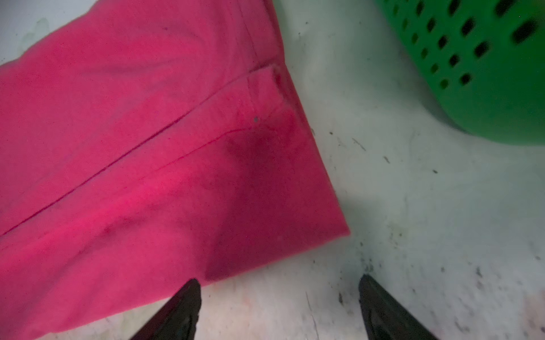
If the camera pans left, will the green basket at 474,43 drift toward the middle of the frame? No.
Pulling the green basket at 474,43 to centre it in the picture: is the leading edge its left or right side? Left.
